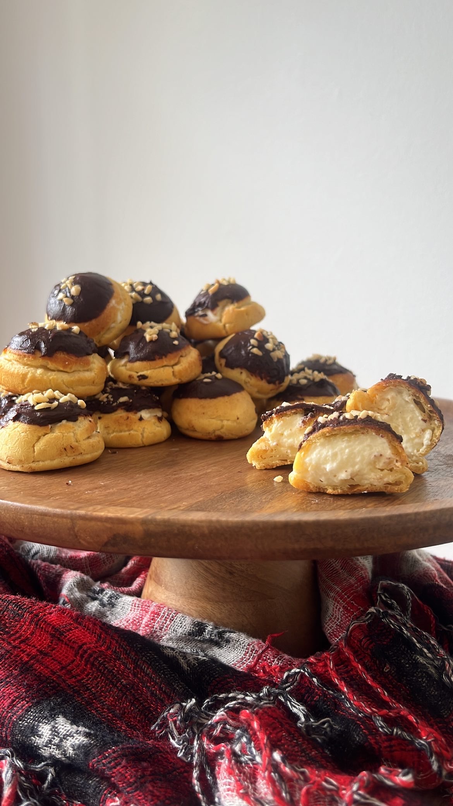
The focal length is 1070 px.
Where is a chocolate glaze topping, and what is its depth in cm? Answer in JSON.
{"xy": [349, 423], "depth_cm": 54.2}
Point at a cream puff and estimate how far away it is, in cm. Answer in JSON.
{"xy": [350, 456], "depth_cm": 54.0}
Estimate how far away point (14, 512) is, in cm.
52.6
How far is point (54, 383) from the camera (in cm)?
62.7
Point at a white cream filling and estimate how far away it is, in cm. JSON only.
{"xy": [349, 460], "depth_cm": 54.0}
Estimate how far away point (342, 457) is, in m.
0.541
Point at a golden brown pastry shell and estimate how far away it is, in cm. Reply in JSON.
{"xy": [352, 487], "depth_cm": 54.1}
